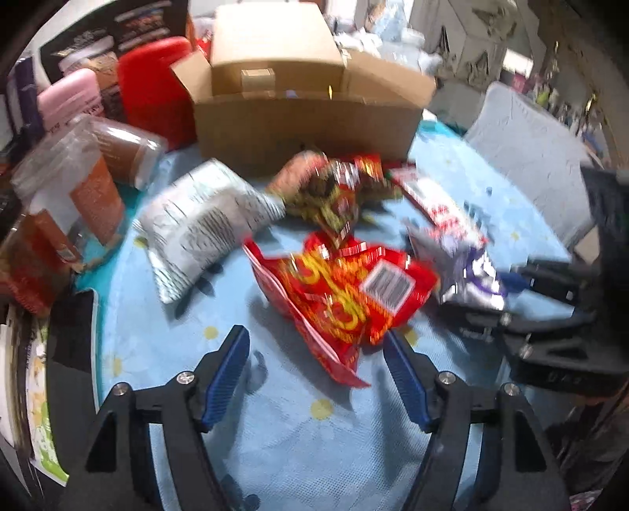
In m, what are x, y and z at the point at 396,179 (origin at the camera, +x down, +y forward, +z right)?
(-0.092, 0.235, 0.089)

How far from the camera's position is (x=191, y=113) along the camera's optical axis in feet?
0.743

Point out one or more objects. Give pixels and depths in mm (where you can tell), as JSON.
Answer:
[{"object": "red container", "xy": [153, 83]}, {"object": "open cardboard box", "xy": [307, 130], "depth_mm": 190}, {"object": "pink container", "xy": [71, 98]}, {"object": "grey cushioned chair", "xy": [527, 157]}, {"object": "red packet", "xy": [346, 291], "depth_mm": 125}, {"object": "white packet", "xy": [205, 224], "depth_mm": 136}]

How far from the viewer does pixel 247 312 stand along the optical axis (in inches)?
5.55

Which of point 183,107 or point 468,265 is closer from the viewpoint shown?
point 468,265

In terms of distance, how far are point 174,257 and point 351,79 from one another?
0.395 metres

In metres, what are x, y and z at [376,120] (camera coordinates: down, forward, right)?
(-0.140, 0.197, 0.061)

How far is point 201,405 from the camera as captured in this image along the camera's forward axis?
6.2cm

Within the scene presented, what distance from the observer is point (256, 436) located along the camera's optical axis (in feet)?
0.324

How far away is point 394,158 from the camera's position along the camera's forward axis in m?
0.251

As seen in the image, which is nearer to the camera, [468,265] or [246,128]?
[468,265]

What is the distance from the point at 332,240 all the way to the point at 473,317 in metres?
0.101

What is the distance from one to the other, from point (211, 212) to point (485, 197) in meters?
0.335

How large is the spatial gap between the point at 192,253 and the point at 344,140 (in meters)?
0.172

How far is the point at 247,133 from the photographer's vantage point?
6.98 inches

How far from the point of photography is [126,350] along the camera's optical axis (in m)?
0.111

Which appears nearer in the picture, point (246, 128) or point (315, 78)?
point (246, 128)

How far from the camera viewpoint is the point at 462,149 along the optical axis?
13.97 inches
